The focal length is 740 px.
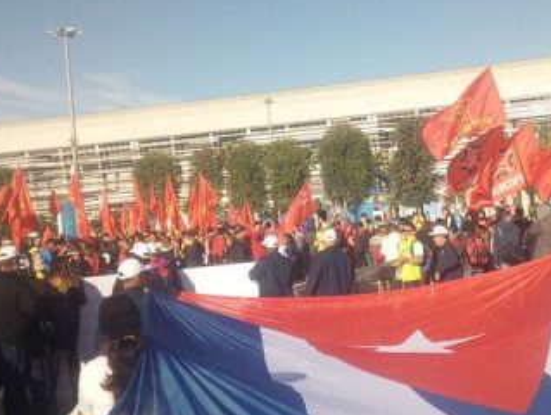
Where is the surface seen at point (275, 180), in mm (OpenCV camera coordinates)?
(64, -2162, 60600)

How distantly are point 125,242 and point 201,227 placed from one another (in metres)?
4.18

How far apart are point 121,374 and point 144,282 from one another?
9.76ft

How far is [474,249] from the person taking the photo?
13.2m

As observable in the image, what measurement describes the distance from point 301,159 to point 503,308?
55.2 meters

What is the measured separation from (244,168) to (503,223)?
51.0 m

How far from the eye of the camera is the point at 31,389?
947 cm

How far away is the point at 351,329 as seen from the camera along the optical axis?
17.4 feet

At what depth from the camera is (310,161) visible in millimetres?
61980

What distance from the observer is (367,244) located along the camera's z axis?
21135 mm

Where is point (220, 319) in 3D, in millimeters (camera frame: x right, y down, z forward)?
(-357, 733, 4923)

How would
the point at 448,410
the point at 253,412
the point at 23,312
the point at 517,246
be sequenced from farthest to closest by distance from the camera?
the point at 517,246, the point at 23,312, the point at 448,410, the point at 253,412

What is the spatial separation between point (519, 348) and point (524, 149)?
9.56 meters

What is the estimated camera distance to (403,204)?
187ft

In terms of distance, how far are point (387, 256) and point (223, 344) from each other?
8188 millimetres

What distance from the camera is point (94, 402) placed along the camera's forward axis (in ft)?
12.9

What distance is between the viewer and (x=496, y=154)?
42.4 ft

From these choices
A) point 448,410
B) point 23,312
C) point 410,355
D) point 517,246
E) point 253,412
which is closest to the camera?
point 253,412

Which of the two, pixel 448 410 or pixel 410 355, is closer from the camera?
pixel 448 410

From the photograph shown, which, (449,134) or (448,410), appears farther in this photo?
(449,134)

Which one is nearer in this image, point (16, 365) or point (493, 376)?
point (493, 376)

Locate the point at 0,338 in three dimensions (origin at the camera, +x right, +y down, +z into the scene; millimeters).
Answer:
(-2774, 1327, 7791)

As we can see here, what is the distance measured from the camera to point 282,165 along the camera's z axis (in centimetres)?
6028
